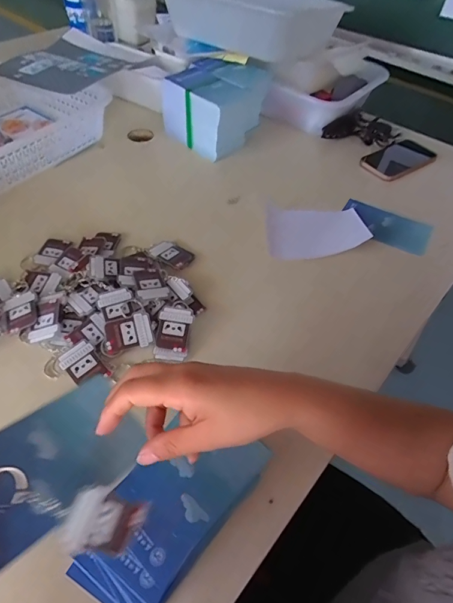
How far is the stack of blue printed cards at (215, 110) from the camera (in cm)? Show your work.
Edge pixels: (162, 86), (269, 86)
Physical size ≈ 19.7 cm
Size in the image = 269 - 162 = 107 px
Focal length ≈ 380 px
Distance from the camera = focal length · physical size / size in the image = 380 · 19.7 / 107 = 70.0 cm
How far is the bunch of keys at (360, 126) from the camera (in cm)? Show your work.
Edge pixels: (327, 124), (399, 136)
Physical size ≈ 14.4 cm
Size in the image = √((399 - 327)² + (136 - 124)²) = 73 px
Distance from the camera = focal length · physical size / size in the image = 380 · 14.4 / 73 = 75.0 cm
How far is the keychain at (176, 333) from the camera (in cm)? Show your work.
Edge pixels: (177, 305), (169, 361)
Physical size ≈ 6.5 cm
Size in the image = √((177 - 169)² + (361 - 305)²) = 57 px
Distance from the camera = focal length · physical size / size in the image = 380 · 6.5 / 57 = 43.3 cm
